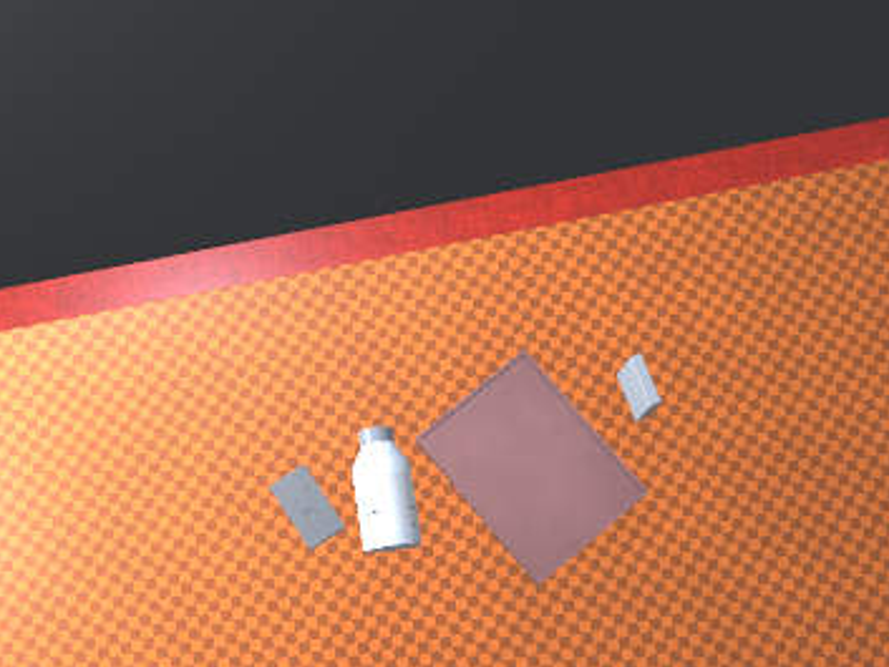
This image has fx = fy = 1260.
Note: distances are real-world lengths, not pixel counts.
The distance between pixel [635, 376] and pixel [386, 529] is 24.8 centimetres.
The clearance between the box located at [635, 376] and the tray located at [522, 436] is 3.6 centimetres.
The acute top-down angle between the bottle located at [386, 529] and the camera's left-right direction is 81°.
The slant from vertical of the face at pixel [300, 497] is 89°.
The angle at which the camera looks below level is 75°.
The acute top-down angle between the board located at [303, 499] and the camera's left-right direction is 56°.
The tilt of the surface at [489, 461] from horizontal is 0°.
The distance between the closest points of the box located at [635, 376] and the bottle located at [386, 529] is 20.3 centimetres.
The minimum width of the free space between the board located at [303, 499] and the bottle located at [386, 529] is 1.6 centimetres.
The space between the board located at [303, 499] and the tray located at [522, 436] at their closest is 9.4 centimetres.
